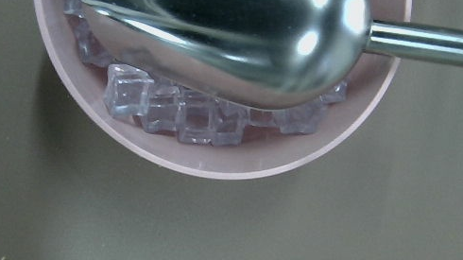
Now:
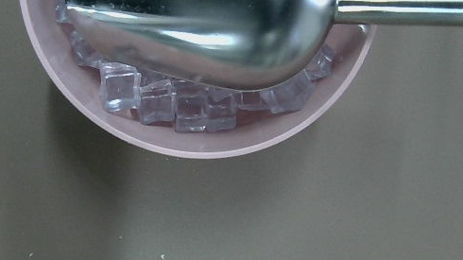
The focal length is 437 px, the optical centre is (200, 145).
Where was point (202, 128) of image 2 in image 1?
[206, 140]
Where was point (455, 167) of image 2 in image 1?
[437, 196]
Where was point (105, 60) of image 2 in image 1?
[114, 60]
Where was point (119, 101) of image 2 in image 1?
[126, 107]
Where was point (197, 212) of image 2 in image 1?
[186, 223]
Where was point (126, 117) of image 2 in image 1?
[129, 123]
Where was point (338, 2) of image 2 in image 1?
[372, 32]
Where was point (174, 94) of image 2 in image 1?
[183, 104]
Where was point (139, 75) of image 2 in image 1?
[151, 82]
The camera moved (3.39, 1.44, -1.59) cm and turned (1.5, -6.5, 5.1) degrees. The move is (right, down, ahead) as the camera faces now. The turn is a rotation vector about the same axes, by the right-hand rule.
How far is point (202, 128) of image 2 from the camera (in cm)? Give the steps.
Same point in image 1: (206, 140)
Lens distortion: small
Without the rotation = (206, 140) rotated by (-1.5, 6.5, -5.1) degrees = (256, 149)
Parallax in x = 256 − 202 = 54 px
Pixels from centre = 256 − 200 = 56 px
Depth = (focal length × move right − pixels from centre × move ahead) ÷ parallax = (437 × 3.39 − 56 × (-1.59)) ÷ 54 = (1481.43 − (-89.04)) ÷ 54 = 1570.47 ÷ 54 = 29.1 cm
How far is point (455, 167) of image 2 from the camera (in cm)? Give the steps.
Same point in image 1: (437, 196)
Lens distortion: small
Without the rotation = (437, 196) rotated by (-1.5, 6.5, -5.1) degrees = (511, 187)
Parallax in x = 511 − 455 = 56 px
Pixels from centre = 511 − 200 = 311 px
Depth = (focal length × move right − pixels from centre × move ahead) ÷ parallax = (437 × 3.39 − 311 × (-1.59)) ÷ 56 = (1481.43 − (-494.49)) ÷ 56 = 1975.92 ÷ 56 = 35.3 cm
